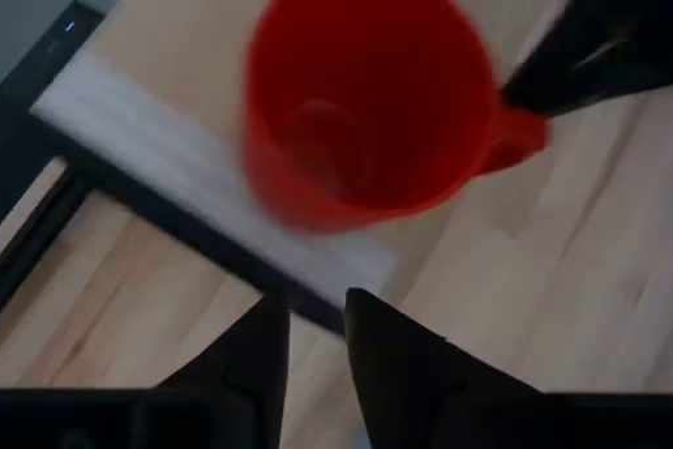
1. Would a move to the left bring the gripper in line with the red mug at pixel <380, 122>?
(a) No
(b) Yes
a
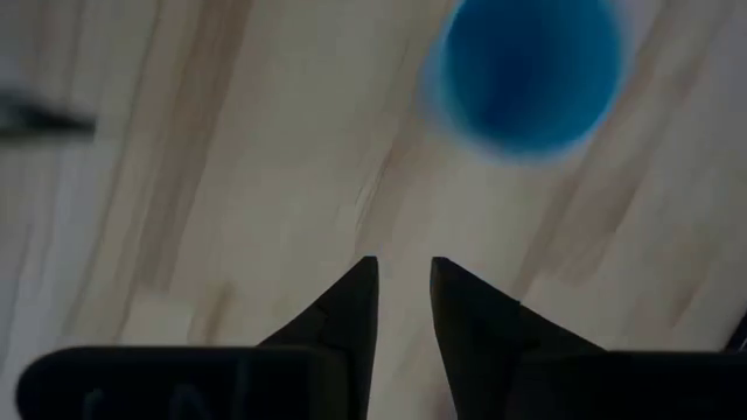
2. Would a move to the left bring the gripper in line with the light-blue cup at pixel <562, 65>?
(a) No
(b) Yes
a
